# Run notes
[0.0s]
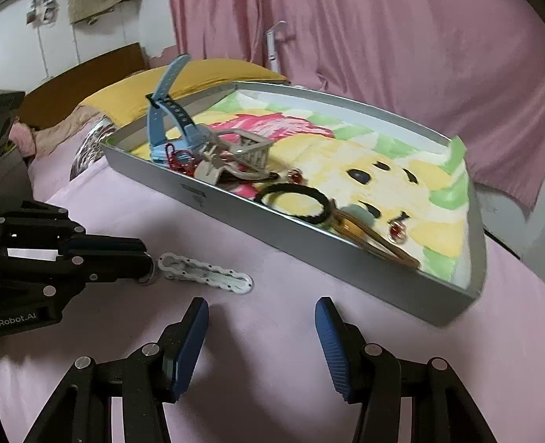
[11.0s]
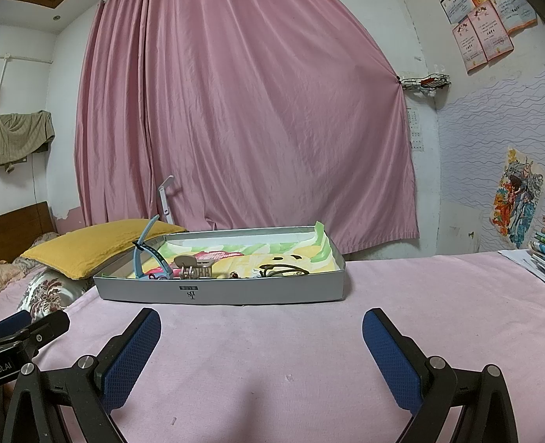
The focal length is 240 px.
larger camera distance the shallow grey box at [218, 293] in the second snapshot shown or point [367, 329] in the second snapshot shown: shallow grey box at [218, 293] in the second snapshot shown
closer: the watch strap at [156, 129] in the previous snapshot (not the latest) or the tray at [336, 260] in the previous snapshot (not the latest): tray
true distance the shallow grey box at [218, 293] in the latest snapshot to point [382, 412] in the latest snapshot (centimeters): 21.1
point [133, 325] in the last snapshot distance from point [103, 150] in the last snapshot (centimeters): 197.5
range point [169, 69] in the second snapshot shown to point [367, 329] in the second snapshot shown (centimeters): 181.0
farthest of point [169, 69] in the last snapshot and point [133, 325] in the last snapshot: point [169, 69] in the last snapshot
